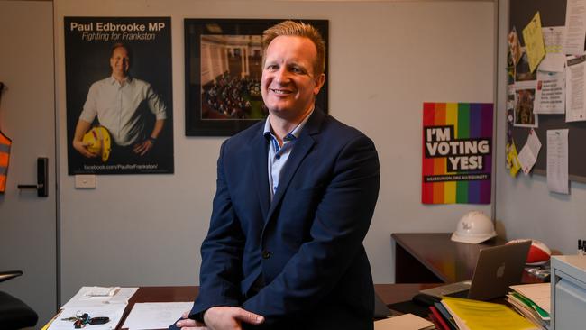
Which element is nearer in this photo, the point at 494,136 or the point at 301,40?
the point at 301,40

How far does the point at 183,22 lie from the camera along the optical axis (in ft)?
11.7

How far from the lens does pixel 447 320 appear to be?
1742 millimetres

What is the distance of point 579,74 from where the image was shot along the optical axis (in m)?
2.56

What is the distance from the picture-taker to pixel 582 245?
200cm

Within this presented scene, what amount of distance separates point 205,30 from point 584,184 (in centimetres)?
225

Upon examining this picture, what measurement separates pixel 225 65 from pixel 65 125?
3.41 feet

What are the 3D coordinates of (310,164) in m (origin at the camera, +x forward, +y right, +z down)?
(1.54, 0.05, 0.00)

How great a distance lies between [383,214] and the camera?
369 centimetres

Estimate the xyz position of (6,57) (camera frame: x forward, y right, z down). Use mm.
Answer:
(3549, -1731, -652)

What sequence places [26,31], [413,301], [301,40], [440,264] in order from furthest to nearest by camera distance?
[26,31] → [440,264] → [413,301] → [301,40]

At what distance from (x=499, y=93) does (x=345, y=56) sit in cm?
97

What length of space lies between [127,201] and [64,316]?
1.85 metres

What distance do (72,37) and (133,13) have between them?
0.40 m

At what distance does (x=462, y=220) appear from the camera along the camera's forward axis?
3.44m

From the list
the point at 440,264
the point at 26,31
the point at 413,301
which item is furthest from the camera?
the point at 26,31

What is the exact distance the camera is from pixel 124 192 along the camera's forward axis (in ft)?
11.9

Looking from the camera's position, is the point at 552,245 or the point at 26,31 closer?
the point at 552,245

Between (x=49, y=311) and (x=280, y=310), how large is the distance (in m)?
2.70

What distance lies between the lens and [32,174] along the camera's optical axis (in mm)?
3588

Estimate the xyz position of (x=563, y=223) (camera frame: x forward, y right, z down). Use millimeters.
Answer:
(2785, 1286, 276)

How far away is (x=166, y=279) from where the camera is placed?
12.0 feet

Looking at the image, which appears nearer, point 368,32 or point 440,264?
point 440,264
